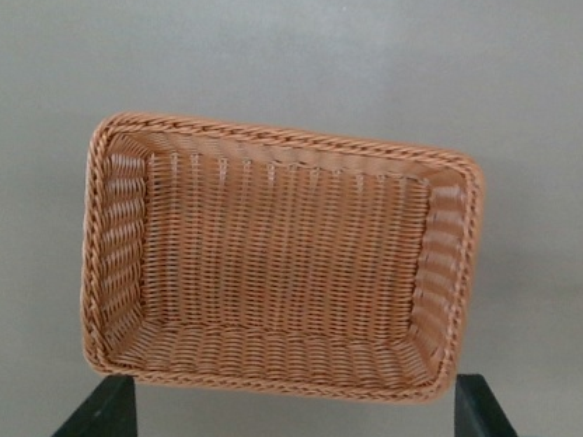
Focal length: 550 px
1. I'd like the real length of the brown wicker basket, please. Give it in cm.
Approx. 34.2 cm.
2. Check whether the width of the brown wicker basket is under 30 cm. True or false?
True.
